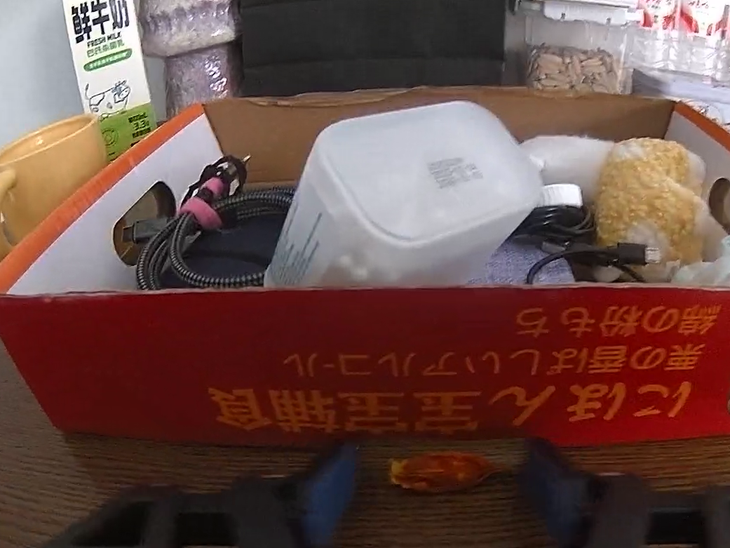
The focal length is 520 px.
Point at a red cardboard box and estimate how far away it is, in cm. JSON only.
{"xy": [445, 360], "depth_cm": 14.1}
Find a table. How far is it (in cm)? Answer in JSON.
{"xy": [94, 472], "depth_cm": 15.8}
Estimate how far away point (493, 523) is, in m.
0.150
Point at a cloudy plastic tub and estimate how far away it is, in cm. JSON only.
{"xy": [403, 198], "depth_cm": 11.9}
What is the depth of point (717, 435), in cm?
17.2
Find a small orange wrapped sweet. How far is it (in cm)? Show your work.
Location: (441, 472)
Edges: (388, 476), (506, 467)
Apparent size = √((506 − 388)² + (476 − 467)²) = 118 px
Real size ≈ 3.7 cm
Depth = focal length × real size ÷ apparent size = 520 × 3.7 ÷ 118 = 16.3 cm
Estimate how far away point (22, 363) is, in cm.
14.3
